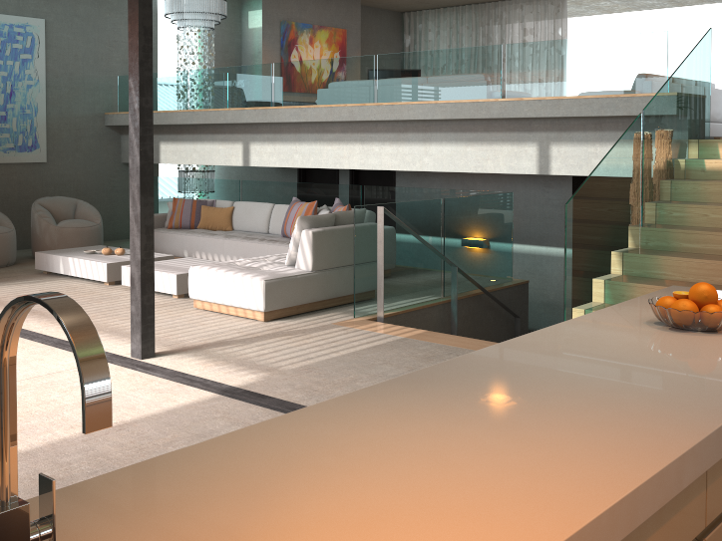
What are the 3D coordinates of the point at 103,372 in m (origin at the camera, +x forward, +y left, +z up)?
(1.13, 0.33, -0.13)

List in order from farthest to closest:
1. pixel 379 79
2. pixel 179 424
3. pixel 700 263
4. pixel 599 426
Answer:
pixel 379 79, pixel 700 263, pixel 179 424, pixel 599 426

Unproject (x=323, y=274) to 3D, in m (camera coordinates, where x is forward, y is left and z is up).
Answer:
(8.01, 0.34, -0.03)

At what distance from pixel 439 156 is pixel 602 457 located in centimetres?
801

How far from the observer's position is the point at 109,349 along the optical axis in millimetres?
6563

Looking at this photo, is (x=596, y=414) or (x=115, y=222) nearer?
(x=596, y=414)

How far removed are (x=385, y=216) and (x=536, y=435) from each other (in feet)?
19.8

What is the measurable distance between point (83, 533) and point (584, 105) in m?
7.50

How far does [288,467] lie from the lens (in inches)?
70.6

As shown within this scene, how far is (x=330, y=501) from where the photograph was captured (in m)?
1.64

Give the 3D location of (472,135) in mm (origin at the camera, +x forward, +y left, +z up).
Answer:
(9400, -1192, 1453)

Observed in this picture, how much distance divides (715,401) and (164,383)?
13.5ft

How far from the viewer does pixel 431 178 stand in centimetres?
1183

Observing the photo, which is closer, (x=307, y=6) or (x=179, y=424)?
(x=179, y=424)

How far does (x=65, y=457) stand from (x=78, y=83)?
31.0 feet

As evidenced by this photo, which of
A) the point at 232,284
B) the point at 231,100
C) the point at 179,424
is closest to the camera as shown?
the point at 179,424

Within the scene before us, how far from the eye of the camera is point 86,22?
12676 mm

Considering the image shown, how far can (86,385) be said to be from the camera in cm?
111

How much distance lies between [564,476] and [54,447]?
11.3 feet

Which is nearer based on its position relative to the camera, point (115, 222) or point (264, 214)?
point (264, 214)

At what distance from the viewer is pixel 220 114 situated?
11458 mm

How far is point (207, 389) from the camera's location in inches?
220

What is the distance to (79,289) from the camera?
9118 mm
